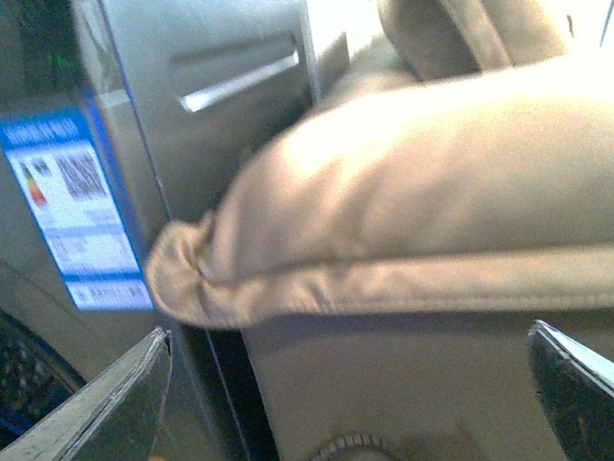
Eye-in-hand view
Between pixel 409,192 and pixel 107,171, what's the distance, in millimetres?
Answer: 172 mm
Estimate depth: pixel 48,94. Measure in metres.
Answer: 0.233 m
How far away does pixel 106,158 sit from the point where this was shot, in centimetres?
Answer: 24.6 cm
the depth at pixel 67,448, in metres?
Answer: 0.066 m
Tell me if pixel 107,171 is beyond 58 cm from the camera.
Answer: No
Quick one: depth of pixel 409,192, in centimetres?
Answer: 24.4 cm
